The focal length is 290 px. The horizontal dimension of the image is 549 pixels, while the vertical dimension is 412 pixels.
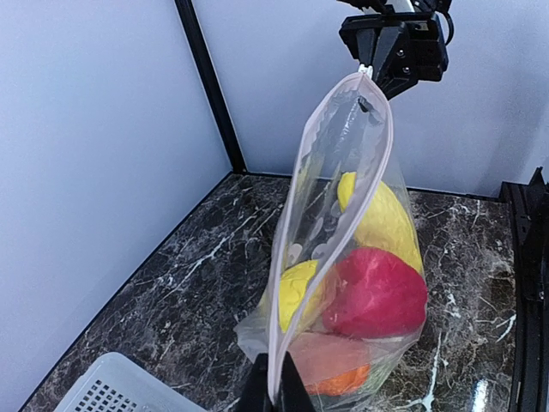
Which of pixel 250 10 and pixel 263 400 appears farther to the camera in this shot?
pixel 250 10

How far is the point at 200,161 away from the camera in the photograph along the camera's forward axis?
76.6 cm

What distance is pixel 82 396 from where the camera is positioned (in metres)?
0.276

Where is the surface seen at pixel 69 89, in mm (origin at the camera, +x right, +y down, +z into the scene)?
(-376, -224, 443)

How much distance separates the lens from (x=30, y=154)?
1.312ft

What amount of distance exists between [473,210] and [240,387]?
0.520 metres

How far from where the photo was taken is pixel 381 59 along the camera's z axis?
0.704 ft

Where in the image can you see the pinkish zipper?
[343,223]

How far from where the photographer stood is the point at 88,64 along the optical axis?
0.464 metres

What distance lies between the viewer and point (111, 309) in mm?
521

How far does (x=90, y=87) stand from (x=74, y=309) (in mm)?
451

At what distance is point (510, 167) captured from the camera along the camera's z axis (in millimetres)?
486

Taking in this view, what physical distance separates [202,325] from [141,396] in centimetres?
15.8

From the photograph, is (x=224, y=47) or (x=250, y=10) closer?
(x=250, y=10)

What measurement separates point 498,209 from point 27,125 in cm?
90.1

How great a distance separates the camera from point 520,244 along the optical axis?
0.376 metres

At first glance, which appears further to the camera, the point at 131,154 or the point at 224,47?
the point at 224,47

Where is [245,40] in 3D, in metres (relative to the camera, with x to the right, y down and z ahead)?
(-0.052, -0.398, 0.628)
